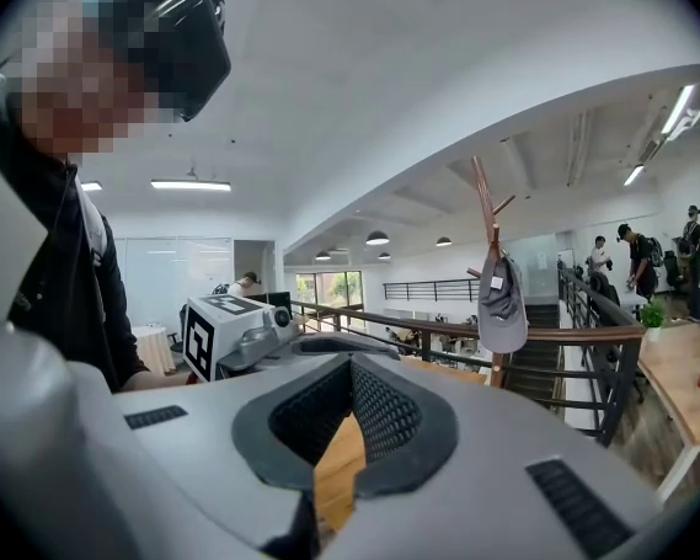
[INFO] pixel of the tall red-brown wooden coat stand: 489,220
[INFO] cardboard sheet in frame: No
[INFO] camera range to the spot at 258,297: 2.56 metres
